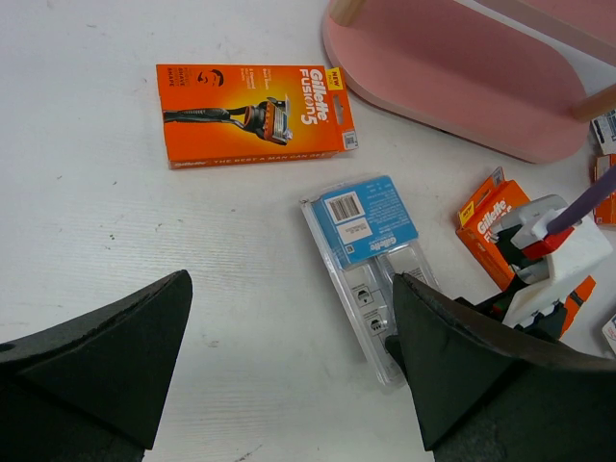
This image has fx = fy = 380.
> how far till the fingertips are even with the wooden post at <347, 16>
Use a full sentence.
Ignoring sideways offset, the wooden post at <347, 16> is ahead of the fingertips along the gripper's pointing direction by 14.4 inches.
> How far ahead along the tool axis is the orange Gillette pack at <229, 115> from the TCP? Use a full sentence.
The axial distance from the jaws to the orange Gillette pack at <229, 115> is 9.5 inches.
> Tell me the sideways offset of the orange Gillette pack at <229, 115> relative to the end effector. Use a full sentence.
In the left-right direction, the orange Gillette pack at <229, 115> is displaced from the claw by 2.9 inches left.
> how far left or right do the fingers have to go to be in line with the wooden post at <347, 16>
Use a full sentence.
The side offset from the fingertips to the wooden post at <347, 16> works out to 1.8 inches right.
